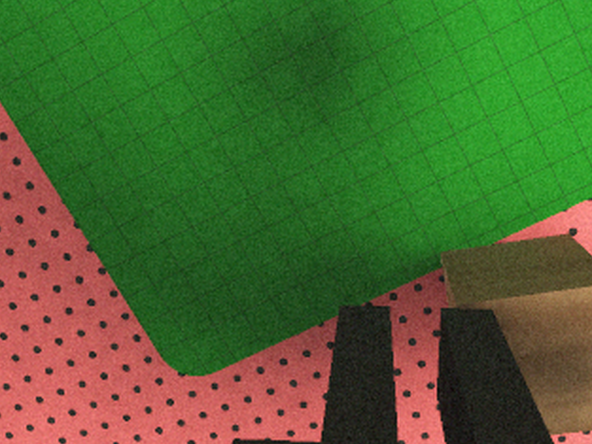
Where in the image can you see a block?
[553,324]

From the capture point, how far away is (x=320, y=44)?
161 mm

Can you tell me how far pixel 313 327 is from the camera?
187 millimetres

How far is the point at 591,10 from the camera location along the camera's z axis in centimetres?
14.8

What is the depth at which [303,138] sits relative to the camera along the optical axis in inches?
6.65

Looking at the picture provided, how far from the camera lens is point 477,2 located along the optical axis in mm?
152

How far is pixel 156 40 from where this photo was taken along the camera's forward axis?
0.167m
